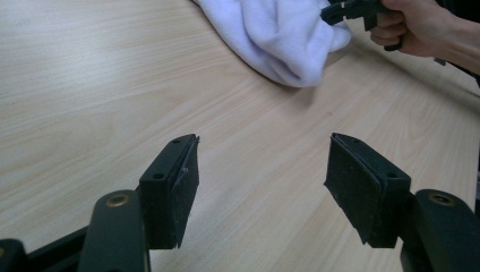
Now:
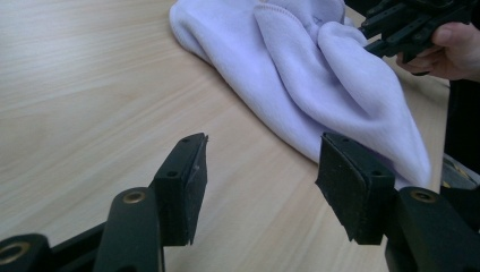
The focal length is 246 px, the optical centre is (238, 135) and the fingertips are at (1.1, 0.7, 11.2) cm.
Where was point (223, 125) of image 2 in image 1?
[261, 128]
